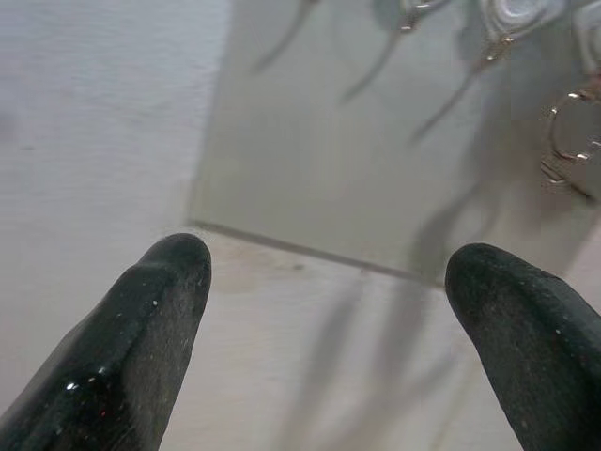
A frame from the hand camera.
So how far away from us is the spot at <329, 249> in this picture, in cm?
~29.9 cm.
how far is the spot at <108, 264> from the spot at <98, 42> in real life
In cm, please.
~16.3 cm.
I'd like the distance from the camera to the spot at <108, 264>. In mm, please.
~305 mm.
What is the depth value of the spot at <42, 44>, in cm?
~25.5 cm.
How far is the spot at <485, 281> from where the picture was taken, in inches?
~3.4 in.
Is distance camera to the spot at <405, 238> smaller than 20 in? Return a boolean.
True
